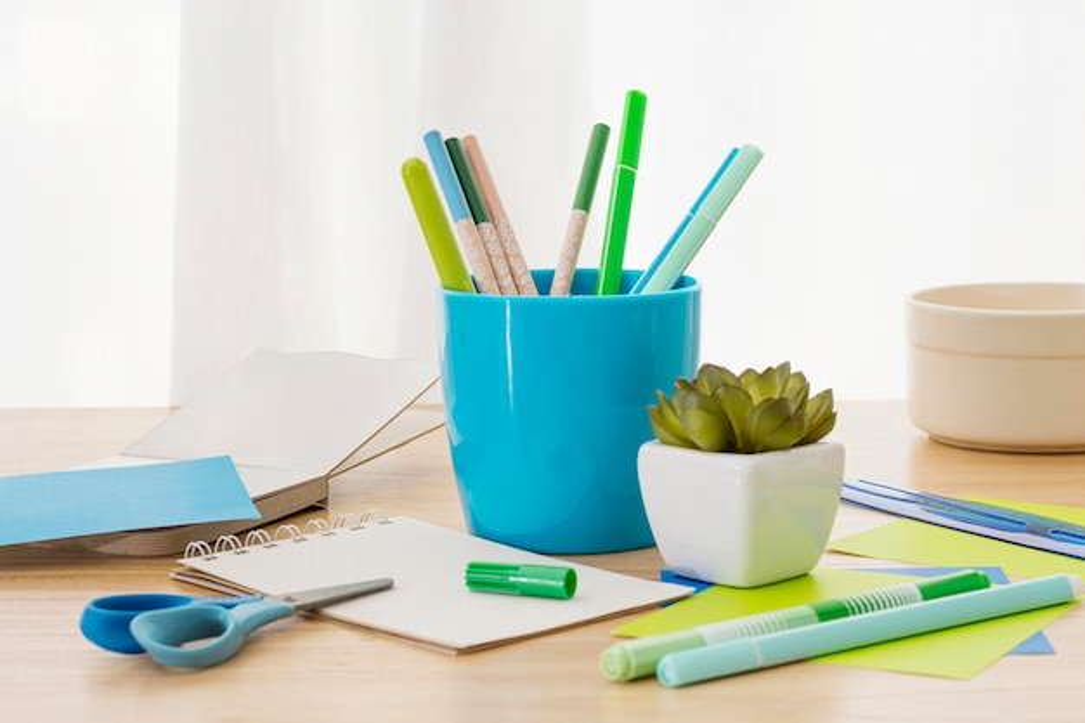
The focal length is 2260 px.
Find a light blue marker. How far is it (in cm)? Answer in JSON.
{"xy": [864, 630], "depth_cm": 67.7}
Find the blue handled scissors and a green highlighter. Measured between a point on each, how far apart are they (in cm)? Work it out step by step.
Blue handled scissors: at (198, 619), depth ≈ 68.4 cm
Green highlighter: at (780, 619), depth ≈ 67.6 cm
Offset in the image plane ≈ 17.6 cm
Depth offset = 68.4 − 67.6 = 0.8 cm
Straight-line distance = √(offset in the image plane² + depth offset²) = √(17.6² + 0.8²) = 17.6 cm
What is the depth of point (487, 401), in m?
0.792
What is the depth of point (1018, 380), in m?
0.942
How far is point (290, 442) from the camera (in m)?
0.921
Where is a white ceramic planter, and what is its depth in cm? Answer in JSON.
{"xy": [740, 510], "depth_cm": 72.4}
